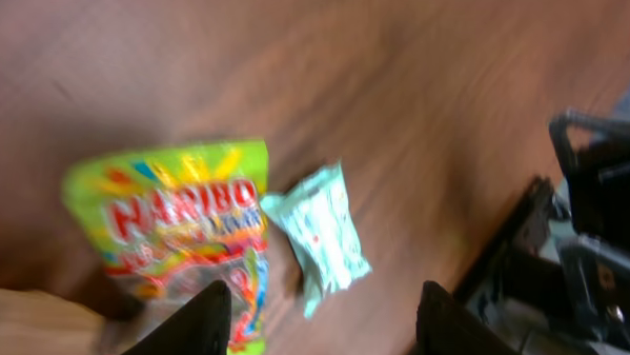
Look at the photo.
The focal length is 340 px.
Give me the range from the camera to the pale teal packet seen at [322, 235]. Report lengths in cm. 27.6 cm
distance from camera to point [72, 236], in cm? 23.0 cm
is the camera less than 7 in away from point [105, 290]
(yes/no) no
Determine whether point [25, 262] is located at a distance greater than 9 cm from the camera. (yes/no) yes
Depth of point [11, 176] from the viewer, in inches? 8.3 in
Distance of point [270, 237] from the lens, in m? 0.300 m
